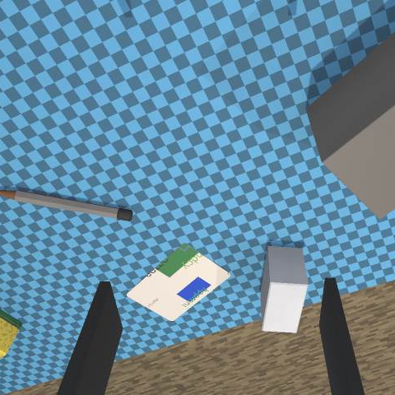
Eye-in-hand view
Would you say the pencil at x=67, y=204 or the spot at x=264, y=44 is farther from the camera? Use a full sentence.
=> Of the pencil at x=67, y=204 and the spot at x=264, y=44, the one with the larger depth is the pencil at x=67, y=204.
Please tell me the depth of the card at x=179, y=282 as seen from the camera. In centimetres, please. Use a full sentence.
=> The estimated depth of the card at x=179, y=282 from the camera is 38.3 centimetres.
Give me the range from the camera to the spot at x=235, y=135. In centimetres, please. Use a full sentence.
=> In camera coordinates, the spot at x=235, y=135 has a depth of 29.7 centimetres.
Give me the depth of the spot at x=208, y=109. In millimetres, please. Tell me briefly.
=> The spot at x=208, y=109 is at a depth of 288 millimetres.
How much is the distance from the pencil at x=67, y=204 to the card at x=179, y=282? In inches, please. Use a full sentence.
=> distance from the pencil at x=67, y=204 to the card at x=179, y=282 is roughly 4.7 inches
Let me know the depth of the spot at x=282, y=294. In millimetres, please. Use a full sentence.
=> The spot at x=282, y=294 lies at roughly 320 millimetres from the camera.
